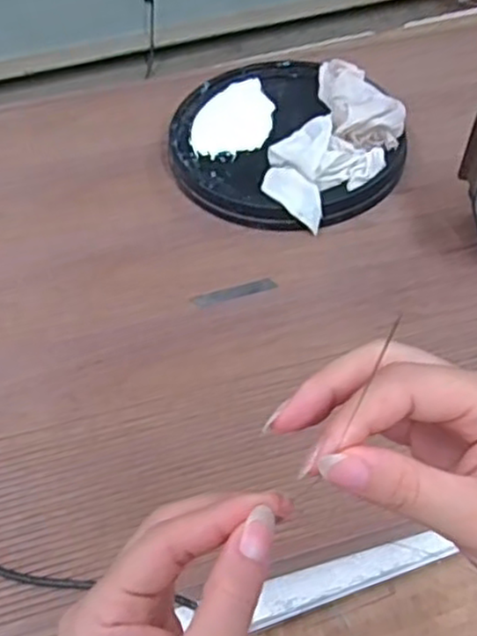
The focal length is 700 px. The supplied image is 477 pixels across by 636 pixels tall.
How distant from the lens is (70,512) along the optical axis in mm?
690

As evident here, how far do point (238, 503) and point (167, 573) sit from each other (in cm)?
3.5

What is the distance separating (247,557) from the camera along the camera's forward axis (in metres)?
0.240

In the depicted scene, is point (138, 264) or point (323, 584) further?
point (138, 264)

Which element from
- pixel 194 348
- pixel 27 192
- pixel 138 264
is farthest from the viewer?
pixel 27 192

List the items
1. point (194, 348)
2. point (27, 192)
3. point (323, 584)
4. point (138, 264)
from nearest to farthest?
point (323, 584), point (194, 348), point (138, 264), point (27, 192)

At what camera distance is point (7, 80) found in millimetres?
2657

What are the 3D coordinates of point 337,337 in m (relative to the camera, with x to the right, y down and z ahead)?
(0.115, 0.025, 0.792)

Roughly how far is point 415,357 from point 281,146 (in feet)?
2.325

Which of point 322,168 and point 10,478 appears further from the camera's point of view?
point 322,168

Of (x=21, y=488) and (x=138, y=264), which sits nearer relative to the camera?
(x=21, y=488)

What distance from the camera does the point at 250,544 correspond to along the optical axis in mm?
243

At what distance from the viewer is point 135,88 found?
3.890 feet

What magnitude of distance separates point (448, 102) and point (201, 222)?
0.416m

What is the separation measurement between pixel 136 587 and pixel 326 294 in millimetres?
629

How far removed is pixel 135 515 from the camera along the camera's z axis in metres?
0.675

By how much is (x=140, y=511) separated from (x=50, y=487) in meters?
0.100

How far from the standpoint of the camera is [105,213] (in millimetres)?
955

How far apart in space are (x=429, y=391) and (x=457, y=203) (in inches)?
29.28

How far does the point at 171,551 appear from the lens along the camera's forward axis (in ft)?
0.807

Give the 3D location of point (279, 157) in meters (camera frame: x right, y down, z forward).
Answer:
(0.056, -0.201, 0.921)

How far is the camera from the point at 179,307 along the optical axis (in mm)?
848

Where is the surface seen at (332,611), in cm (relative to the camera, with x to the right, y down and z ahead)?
(9.5, 29.8, 67.6)
